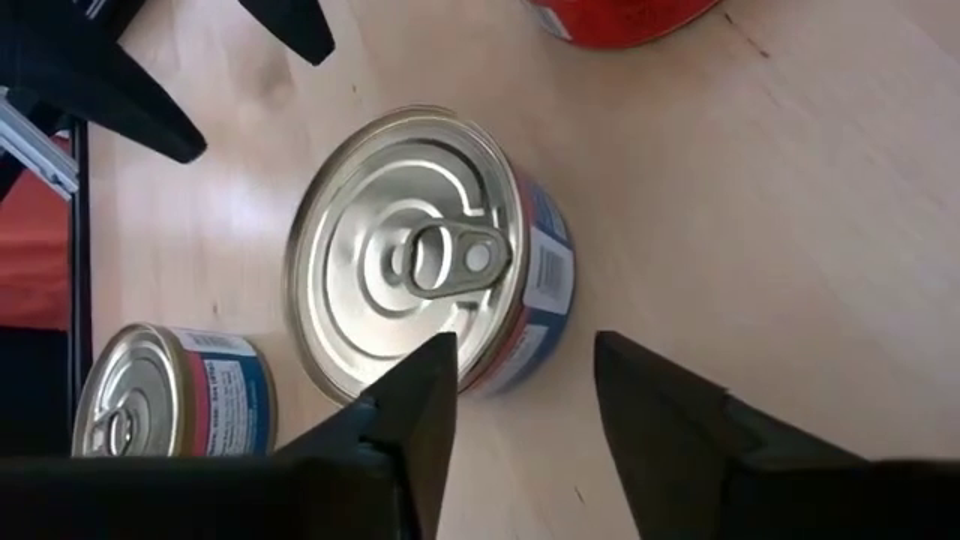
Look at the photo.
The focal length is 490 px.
(1) What's the distance from the claw tips to the silver lid at column 408, row 245 (inches)? Number only.
Solution: 1.7
(2) Is the gripper pointing at the gold-lidded can at column 177, row 399 tightly enough, meaning within 2 in?
Solution: no
(3) How far from the tips of my gripper is the red-labelled can at column 615, row 35 (inches)? Number only.
Solution: 4.0
(4) Distance from the jaw tips to the gold-lidded can at column 177, row 399 along the approach axis (inches)? Number only.
Solution: 2.2
